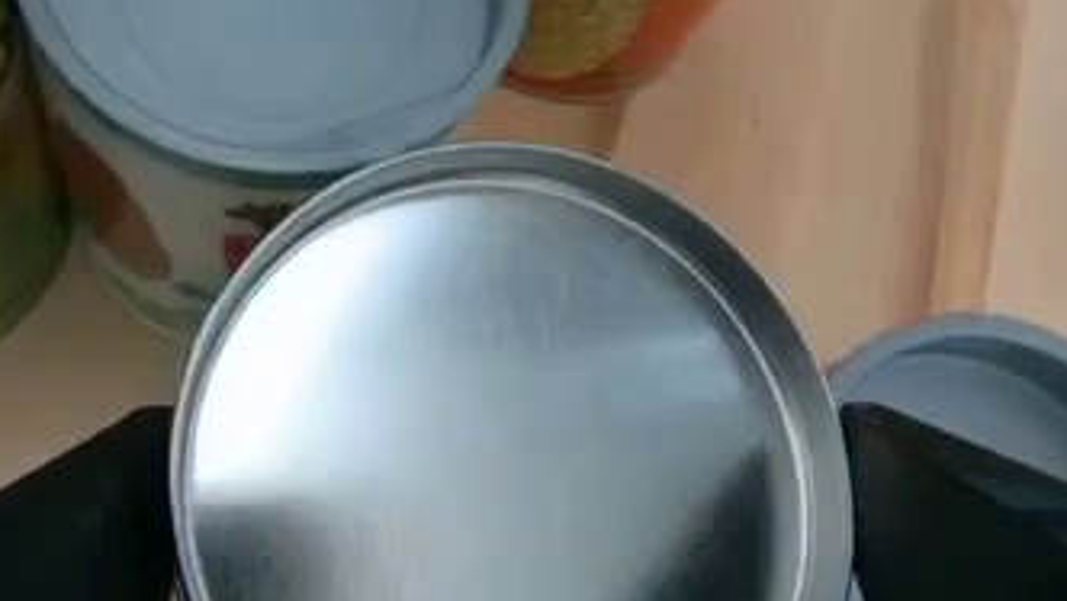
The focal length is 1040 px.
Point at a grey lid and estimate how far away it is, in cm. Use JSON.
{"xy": [512, 502], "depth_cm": 10.0}
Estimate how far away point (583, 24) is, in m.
0.199
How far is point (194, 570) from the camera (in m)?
0.092
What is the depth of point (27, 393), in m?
0.186
